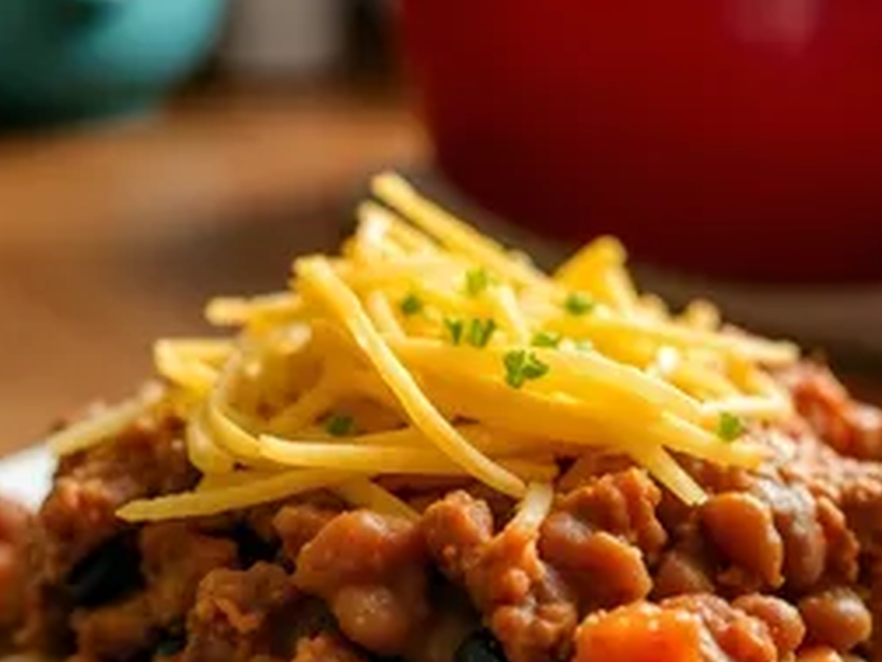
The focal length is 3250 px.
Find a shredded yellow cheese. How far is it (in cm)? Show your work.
Location: (446, 373)
Edges: (54, 443), (796, 352)
Span in pixels = sqrt((796 - 54)^2 + (443 - 352)^2) = 748 px
Real span: about 11.4 cm
Depth = focal length * real span / span in pixels = 3250 * 11.4 / 748 = 49.5 cm
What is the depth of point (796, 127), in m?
0.716
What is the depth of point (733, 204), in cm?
73.6
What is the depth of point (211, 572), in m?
0.480
